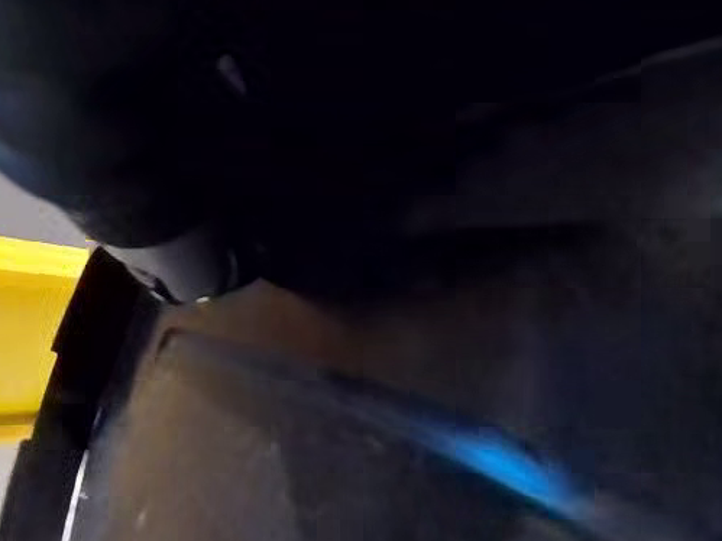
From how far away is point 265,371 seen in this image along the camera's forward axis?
0.419ft

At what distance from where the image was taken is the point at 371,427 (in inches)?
3.96

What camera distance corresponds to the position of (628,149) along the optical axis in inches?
3.39

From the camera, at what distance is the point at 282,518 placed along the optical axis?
110 mm

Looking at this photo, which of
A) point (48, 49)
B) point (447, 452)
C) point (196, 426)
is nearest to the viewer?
point (48, 49)

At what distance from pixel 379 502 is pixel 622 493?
0.04 meters

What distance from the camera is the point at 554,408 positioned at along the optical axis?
0.08 metres

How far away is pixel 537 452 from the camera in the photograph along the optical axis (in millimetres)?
81

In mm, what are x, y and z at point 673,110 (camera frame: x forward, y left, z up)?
(83, -54, 28)

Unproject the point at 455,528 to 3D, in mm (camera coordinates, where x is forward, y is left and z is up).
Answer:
(84, -17, -48)

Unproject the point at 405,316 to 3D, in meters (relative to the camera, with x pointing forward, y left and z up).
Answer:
(0.106, -0.010, -0.011)

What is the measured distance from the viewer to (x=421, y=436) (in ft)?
0.31

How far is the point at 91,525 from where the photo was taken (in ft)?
0.56

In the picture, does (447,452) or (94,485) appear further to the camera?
(94,485)

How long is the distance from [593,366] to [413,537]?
0.154ft

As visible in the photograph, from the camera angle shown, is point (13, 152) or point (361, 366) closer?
point (13, 152)

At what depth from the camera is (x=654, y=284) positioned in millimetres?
78

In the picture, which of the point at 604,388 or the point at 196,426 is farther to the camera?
the point at 196,426

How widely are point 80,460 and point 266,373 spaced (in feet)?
0.42

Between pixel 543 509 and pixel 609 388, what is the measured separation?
0.02 metres

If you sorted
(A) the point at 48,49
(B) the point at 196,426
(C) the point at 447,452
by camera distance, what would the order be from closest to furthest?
(A) the point at 48,49, (C) the point at 447,452, (B) the point at 196,426

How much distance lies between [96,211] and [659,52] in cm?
10.5
